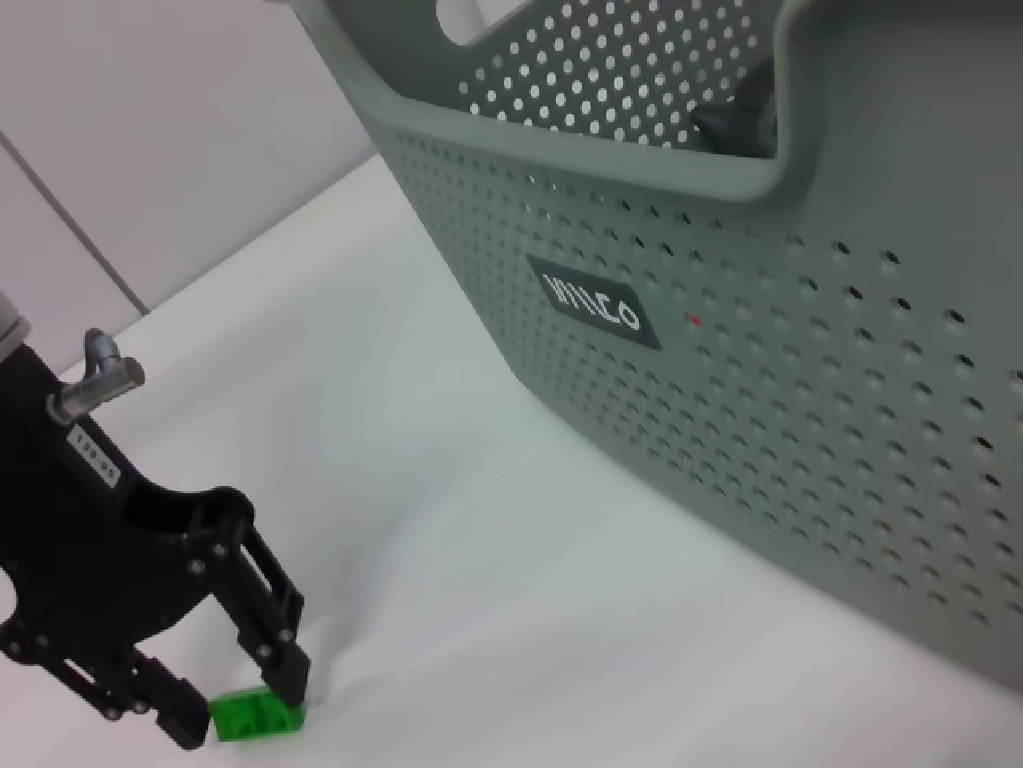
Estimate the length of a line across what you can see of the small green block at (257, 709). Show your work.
True size ≈ 1.6 cm
Opposite edges: (254, 689), (261, 736)
Size in the image = √((261 − 254)² + (736 − 689)²) = 48 px
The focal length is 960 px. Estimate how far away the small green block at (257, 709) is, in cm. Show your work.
Depth = focal length × true size / size in the image = 960 × 1.6 / 48 = 32.0 cm
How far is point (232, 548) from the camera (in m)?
0.31
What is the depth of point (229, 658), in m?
0.39
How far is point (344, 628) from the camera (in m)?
0.38
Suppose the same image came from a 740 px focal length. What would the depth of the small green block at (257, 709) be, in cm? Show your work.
Depth = focal length × true size / size in the image = 740 × 1.6 / 48 = 24.7 cm
